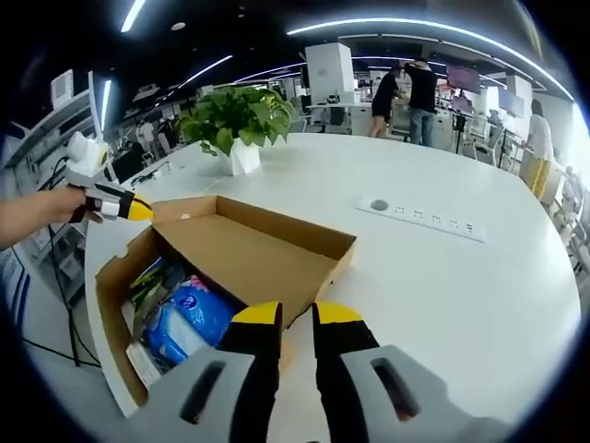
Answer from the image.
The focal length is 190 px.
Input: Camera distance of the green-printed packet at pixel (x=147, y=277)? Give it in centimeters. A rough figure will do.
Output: 25 cm
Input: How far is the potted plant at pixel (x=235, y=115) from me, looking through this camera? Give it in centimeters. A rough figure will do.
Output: 49 cm
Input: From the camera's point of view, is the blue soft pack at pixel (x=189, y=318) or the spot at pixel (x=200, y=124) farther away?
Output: The spot at pixel (x=200, y=124)
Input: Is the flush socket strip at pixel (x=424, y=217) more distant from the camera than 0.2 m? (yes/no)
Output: Yes
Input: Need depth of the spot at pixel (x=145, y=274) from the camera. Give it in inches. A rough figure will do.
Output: 10 in
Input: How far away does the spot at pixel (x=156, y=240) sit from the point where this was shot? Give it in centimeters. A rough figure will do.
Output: 28 cm
